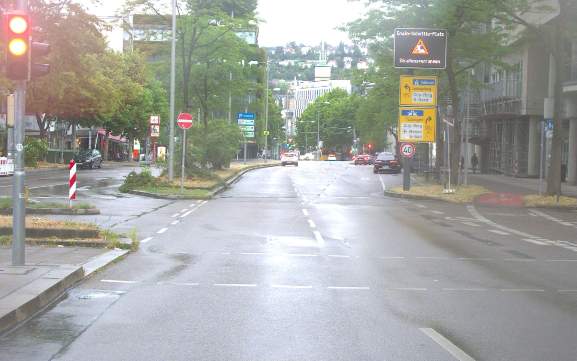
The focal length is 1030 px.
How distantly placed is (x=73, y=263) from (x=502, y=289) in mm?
5774

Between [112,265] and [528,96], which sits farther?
[528,96]

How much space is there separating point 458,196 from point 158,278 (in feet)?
86.7

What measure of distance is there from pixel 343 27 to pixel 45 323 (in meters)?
38.5

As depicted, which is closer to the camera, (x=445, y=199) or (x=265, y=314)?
(x=265, y=314)

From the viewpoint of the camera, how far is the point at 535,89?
218 feet

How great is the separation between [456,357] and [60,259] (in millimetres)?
8013

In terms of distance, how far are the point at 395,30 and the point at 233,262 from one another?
33851 mm

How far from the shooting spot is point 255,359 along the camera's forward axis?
814cm

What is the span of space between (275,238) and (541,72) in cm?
4941

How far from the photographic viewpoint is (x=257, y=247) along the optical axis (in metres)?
18.0

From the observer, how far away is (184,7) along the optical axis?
44.4 metres

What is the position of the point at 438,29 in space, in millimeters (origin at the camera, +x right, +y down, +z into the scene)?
(6062, -5853, 41056)

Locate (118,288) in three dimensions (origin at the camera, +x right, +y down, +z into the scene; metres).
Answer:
(-1.96, 1.30, 12.03)

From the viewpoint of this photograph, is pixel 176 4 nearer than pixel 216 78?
Yes

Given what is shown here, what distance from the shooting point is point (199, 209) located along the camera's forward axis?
30.7 meters

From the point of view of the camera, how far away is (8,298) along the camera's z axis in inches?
391

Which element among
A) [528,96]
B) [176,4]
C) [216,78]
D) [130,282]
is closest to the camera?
[130,282]

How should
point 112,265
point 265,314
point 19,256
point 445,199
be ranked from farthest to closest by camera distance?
point 445,199 > point 19,256 > point 112,265 > point 265,314

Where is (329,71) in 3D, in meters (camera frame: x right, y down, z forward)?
(1.76, -4.25, 41.97)

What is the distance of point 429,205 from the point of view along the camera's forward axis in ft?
113

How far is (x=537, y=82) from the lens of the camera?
6582 cm

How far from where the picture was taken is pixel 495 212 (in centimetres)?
3149
